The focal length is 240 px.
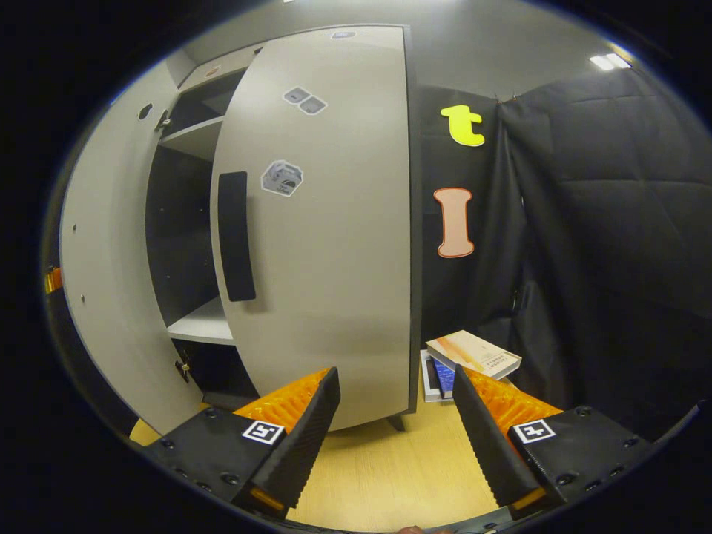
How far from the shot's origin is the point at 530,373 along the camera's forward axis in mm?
693

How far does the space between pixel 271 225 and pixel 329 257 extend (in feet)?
0.259

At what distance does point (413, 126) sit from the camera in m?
0.263

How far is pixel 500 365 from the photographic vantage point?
1.601 feet

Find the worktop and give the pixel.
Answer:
[396,474]

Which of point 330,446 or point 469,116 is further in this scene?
point 469,116

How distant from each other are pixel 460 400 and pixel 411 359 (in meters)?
0.234

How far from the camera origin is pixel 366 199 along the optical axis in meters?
0.270

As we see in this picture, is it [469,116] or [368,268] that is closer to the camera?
[368,268]

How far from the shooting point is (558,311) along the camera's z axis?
632 millimetres

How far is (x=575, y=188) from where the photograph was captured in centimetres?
48.1

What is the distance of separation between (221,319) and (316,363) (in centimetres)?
28.0

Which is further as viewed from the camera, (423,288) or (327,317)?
(423,288)

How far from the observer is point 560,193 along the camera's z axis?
0.558 metres

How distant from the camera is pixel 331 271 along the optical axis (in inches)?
10.76

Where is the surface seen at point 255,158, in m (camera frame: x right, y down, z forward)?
(-0.116, -0.133, 0.219)

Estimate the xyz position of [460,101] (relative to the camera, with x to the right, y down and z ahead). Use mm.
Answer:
(451, -923, 787)

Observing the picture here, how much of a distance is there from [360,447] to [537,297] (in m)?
0.898
